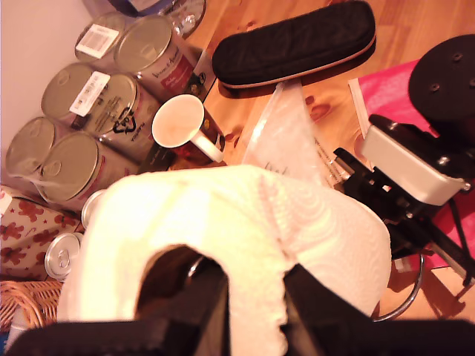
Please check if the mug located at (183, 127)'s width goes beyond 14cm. No.
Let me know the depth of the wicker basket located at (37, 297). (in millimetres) Close to 399mm.
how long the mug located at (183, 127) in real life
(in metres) I'd guess 0.103m.
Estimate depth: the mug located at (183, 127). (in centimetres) I'd say 45.6cm.
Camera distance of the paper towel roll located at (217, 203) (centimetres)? That's 10.8cm.
